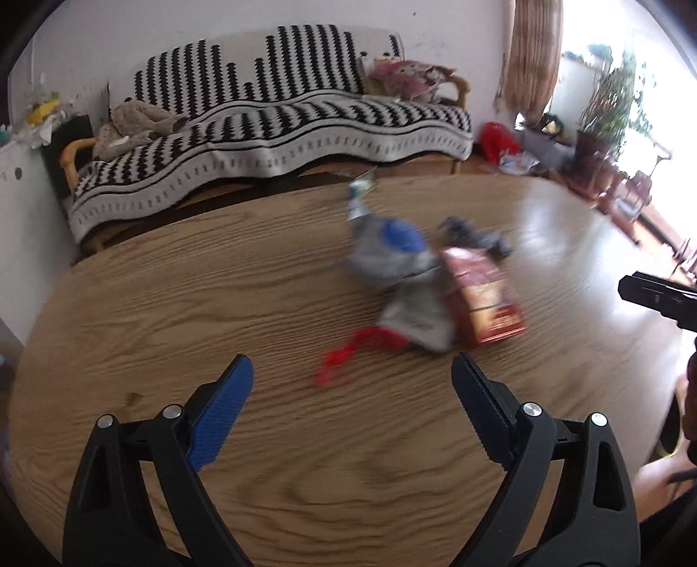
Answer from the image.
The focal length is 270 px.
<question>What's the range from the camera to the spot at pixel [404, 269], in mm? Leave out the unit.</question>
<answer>208</answer>
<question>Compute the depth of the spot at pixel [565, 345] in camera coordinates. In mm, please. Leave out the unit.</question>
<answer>196</answer>
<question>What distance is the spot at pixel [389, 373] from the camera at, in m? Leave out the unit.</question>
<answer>0.190</answer>
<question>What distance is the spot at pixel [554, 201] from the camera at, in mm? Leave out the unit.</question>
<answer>431</answer>
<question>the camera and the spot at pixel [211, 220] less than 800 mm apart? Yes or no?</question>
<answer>Yes</answer>
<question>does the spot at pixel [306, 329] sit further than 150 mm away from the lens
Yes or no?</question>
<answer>Yes</answer>
